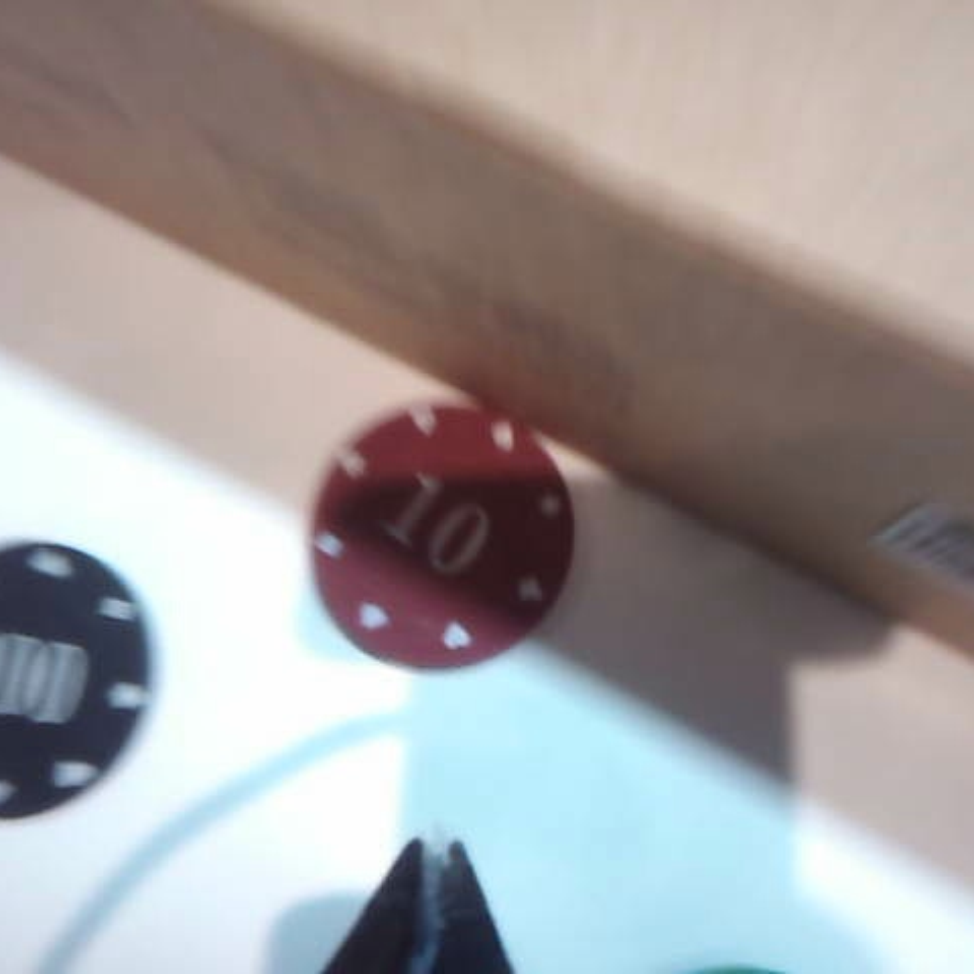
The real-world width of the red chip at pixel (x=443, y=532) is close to 38 millimeters.
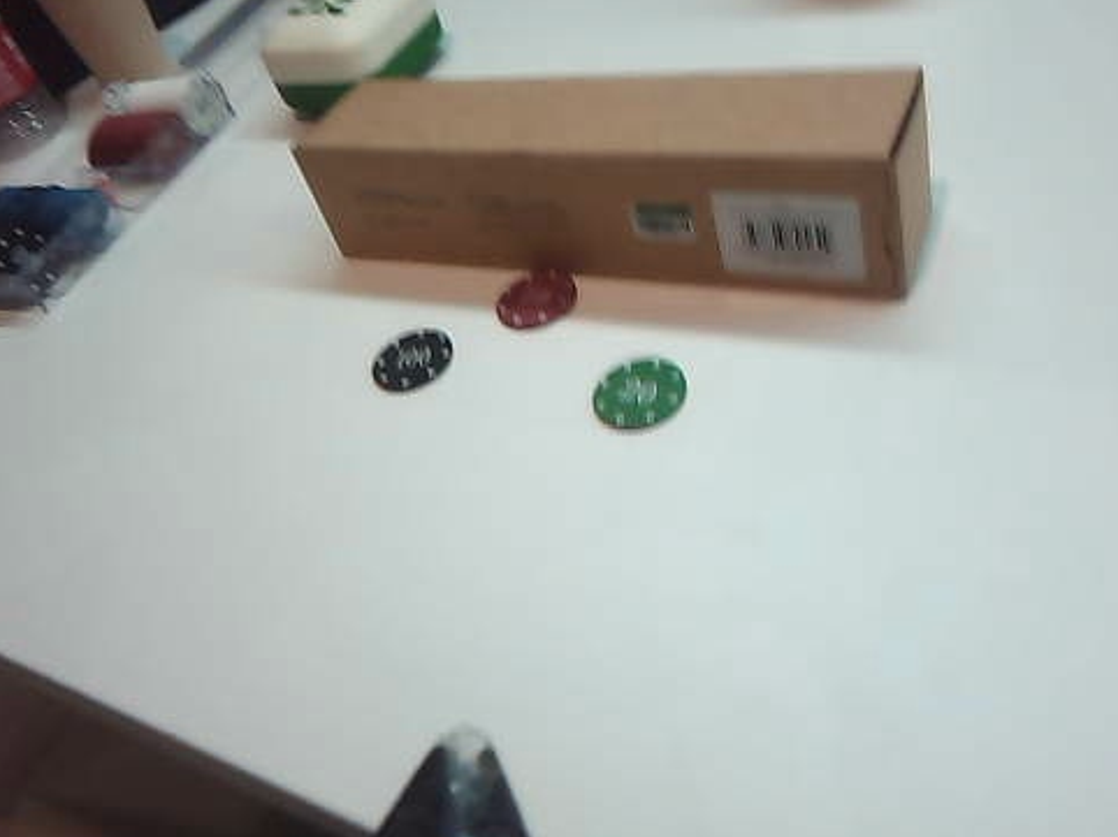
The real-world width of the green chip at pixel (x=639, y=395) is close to 39 millimeters.
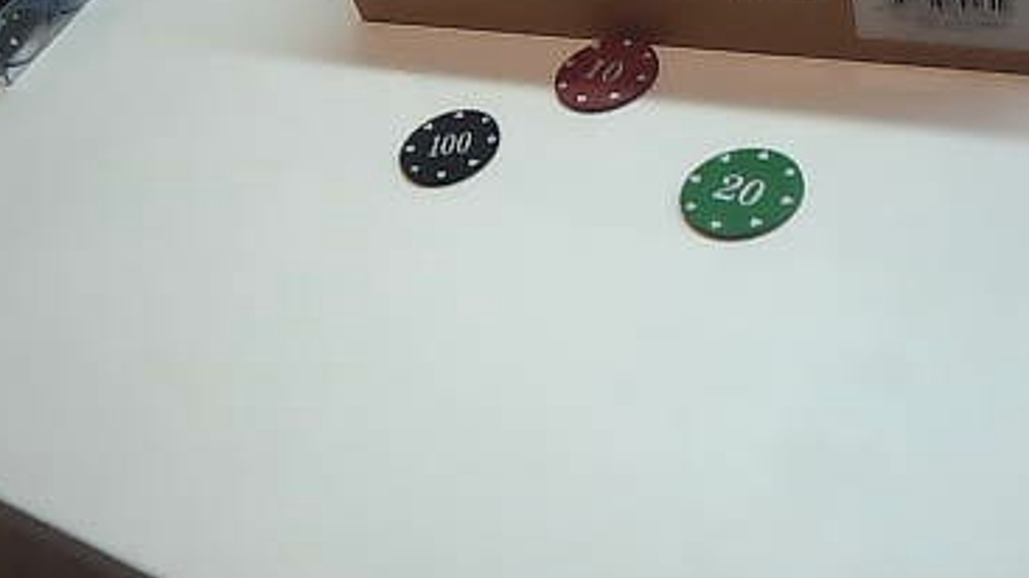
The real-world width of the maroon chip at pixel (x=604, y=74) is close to 41 millimeters.
